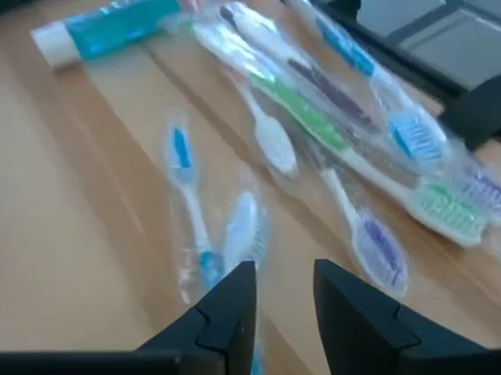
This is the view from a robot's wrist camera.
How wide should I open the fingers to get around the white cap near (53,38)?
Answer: 0.019m
